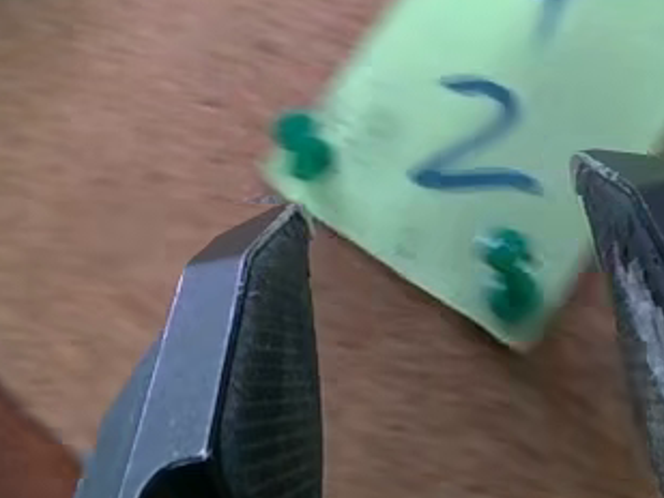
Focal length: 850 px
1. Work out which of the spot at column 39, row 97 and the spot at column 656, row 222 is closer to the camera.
spot at column 656, row 222
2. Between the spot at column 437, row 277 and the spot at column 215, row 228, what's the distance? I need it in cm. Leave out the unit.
3.8
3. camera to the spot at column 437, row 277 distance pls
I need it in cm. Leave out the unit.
13.1
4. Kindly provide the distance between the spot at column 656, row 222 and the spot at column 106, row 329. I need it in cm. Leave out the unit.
9.1
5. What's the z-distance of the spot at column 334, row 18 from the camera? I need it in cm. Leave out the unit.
15.4
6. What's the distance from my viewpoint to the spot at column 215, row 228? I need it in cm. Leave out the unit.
14.2
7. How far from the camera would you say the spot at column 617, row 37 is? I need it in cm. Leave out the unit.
14.1
